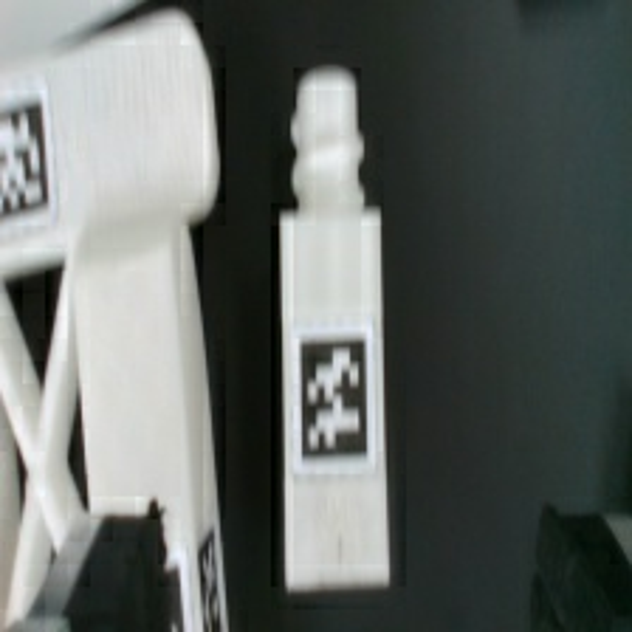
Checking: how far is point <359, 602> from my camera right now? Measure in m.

Roughly 0.158 m.

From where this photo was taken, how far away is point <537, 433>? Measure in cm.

Approximately 16.1 cm.

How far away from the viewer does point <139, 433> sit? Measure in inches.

Around 5.1 in.

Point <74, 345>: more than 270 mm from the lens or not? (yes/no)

no

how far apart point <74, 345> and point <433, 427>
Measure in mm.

The distance is about 121 mm.

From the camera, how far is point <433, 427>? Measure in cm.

Somewhere near 16.1 cm.

